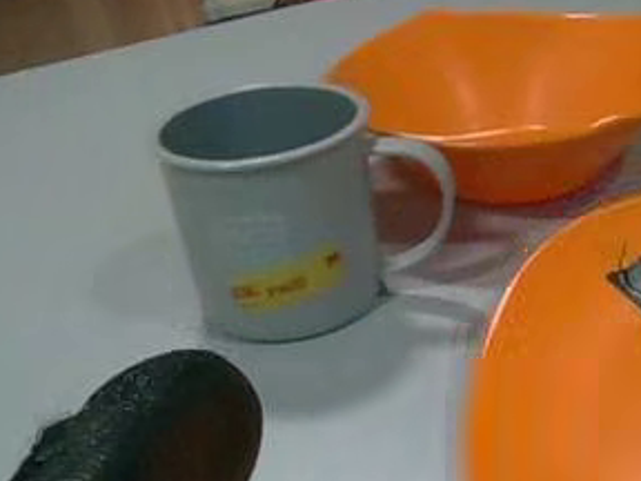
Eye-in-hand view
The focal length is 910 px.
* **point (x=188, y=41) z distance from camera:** 72.2cm.
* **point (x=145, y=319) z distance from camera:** 38.9cm.
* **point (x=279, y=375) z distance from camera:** 34.0cm.
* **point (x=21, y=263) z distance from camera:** 44.8cm.
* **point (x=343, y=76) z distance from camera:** 46.4cm.
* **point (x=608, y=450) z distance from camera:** 25.1cm.
